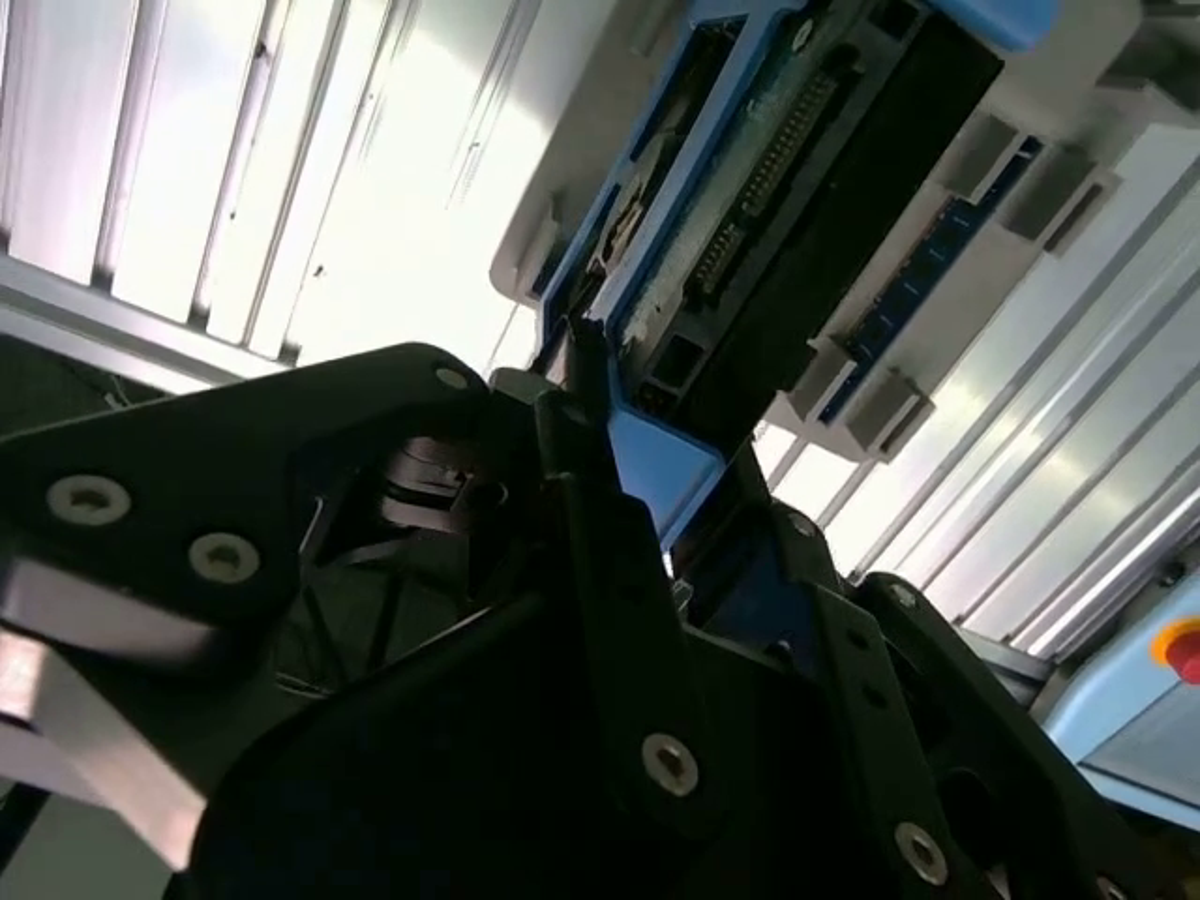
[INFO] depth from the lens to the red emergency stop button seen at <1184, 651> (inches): 16
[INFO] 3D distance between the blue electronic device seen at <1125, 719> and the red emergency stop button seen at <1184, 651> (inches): 3
